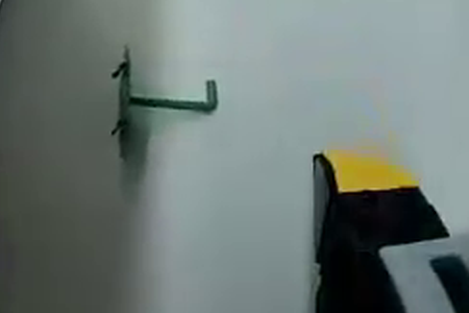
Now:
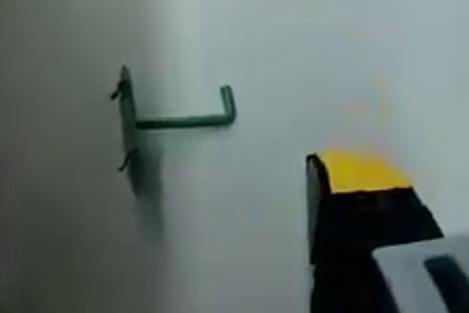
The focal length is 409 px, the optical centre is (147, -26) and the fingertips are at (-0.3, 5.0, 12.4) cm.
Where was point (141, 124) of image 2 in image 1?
[134, 100]
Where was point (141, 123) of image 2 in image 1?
[134, 100]
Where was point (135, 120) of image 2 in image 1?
[129, 96]
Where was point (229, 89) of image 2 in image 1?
[214, 82]
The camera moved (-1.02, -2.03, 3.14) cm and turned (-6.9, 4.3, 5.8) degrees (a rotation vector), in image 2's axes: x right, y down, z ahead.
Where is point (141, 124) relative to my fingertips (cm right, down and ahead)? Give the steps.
Match in image 1: (134, 100)
Lens distortion: small
With the camera's turn undone = (134, 100) rotated by (6.9, -4.3, -5.8) degrees = (114, 50)
Parallax in y = 50 - 124 = -74 px
Pixels from centre = 50 - (-26) = 76 px
Depth = (focal length * move down - pixels from centre * move ahead) / parallax = (409 * (-2.03) - 76 * 3.14) / (-74) = (-830.27 - 238.64) / (-74) = -1068.91 / (-74) = 14.4 cm
Right of the camera: about -0.3 cm
Down from the camera: about 5.6 cm
From the fingertips = (right, down, depth) - fingertips = (-0.3, 5.6, 14.4) - (-0.3, 5.0, 12.4) = (0.0, 0.6, 2.0) cm
Between the fingers? no
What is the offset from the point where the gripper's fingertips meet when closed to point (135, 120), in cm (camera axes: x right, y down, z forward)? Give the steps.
Match in image 1: (129, 96)
Lens distortion: small
With the camera's turn undone = (129, 96) rotated by (6.9, -4.3, -5.8) degrees = (109, 47)
Parallax in y = 47 - 120 = -73 px
Pixels from centre = 47 - (-26) = 73 px
Depth = (focal length * move down - pixels from centre * move ahead) / parallax = (409 * (-2.03) - 73 * 3.14) / (-73) = (-830.27 - 229.22) / (-73) = -1059.49 / (-73) = 14.5 cm
Right of the camera: about -0.5 cm
Down from the camera: about 5.4 cm
From the fingertips = (right, down, depth) - fingertips = (-0.5, 5.4, 14.5) - (-0.3, 5.0, 12.4) = (-0.2, 0.4, 2.1) cm
Between the fingers? no
